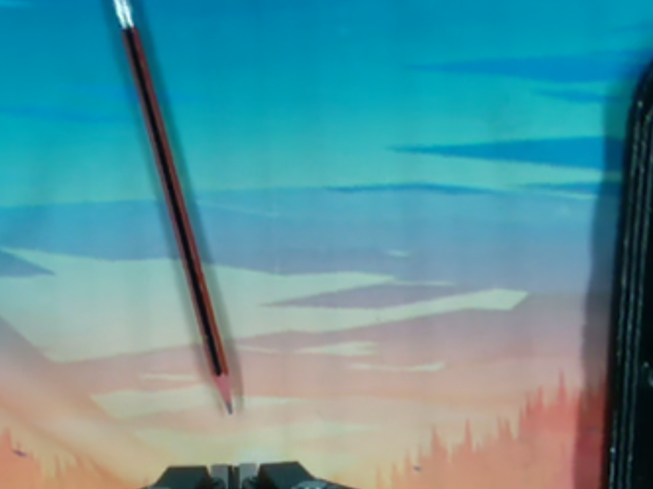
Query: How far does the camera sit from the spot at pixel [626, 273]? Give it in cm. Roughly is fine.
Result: It's about 38 centimeters away.
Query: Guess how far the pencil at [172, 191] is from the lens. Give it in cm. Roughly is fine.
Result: The camera is 38 centimeters from the pencil at [172, 191].
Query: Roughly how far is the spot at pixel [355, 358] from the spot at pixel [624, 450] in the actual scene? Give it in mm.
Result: Estimated: 115 millimeters.
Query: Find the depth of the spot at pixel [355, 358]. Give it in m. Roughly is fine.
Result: It's about 0.38 meters away.
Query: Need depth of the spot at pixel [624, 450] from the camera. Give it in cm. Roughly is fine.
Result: It's 38 centimeters away.
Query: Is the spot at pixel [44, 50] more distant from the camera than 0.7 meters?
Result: No.
